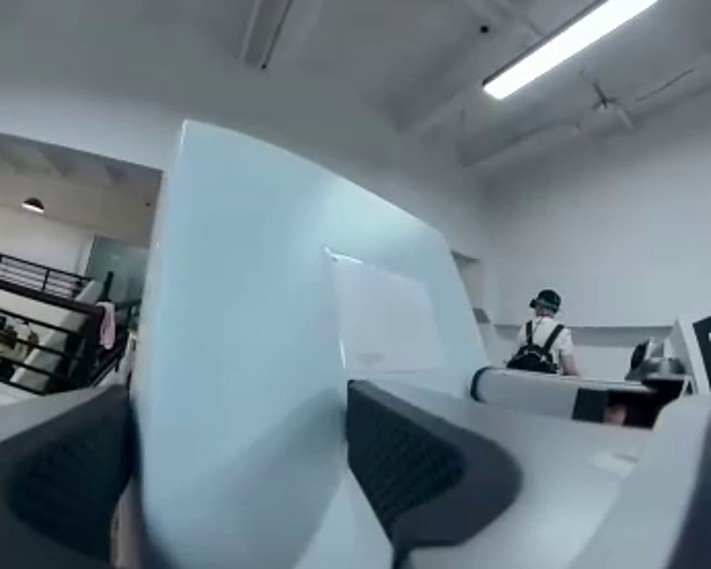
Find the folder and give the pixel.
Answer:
(257, 315)

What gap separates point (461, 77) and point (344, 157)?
4.432 feet

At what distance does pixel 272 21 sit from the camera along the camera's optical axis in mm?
1938

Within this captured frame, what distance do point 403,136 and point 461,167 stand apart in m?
0.889

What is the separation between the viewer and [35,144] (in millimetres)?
1442

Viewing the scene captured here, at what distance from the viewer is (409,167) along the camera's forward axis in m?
3.275

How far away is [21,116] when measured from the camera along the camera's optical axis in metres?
1.293

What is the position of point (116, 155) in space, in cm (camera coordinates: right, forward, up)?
(-180.4, 176.8, 99.6)

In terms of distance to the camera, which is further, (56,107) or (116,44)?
(116,44)

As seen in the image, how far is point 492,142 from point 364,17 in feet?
6.631

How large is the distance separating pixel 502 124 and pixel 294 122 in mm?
2239

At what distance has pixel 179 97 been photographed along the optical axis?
2041 millimetres

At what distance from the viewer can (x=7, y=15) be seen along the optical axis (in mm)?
1004

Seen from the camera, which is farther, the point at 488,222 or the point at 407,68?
the point at 488,222

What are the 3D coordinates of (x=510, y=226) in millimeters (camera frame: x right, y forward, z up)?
(1786, 3569, 602)

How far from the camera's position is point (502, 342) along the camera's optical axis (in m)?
3.511

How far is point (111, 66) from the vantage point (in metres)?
1.701
